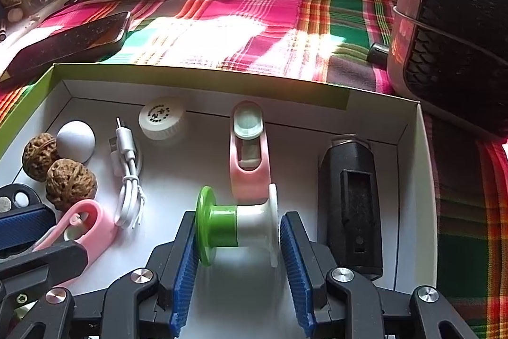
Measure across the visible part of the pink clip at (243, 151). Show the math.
True span ≈ 1.8 cm
Edge pixels: (229, 153), (268, 150)
Span in pixels = √((268 - 229)² + (153 - 150)²) = 39 px
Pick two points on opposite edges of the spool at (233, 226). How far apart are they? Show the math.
True span ≈ 3.0 cm
Edge pixels: (196, 228), (278, 225)
Span in pixels = √((278 - 196)² + (228 - 225)²) = 82 px
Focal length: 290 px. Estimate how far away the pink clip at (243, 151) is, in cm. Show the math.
Distance = focal length · true span / span in pixels = 290 · 1.8 / 39 = 13.4 cm
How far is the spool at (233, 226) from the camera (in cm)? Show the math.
Distance = focal length · true span / span in pixels = 290 · 3.0 / 82 = 10.6 cm
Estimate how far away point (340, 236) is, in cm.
10.5
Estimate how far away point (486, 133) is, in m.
0.136
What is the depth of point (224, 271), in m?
0.120
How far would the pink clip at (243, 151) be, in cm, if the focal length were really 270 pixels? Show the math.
Distance = focal length · true span / span in pixels = 270 · 1.8 / 39 = 12.5 cm
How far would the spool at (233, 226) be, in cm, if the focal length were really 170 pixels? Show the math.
Distance = focal length · true span / span in pixels = 170 · 3.0 / 82 = 6.2 cm
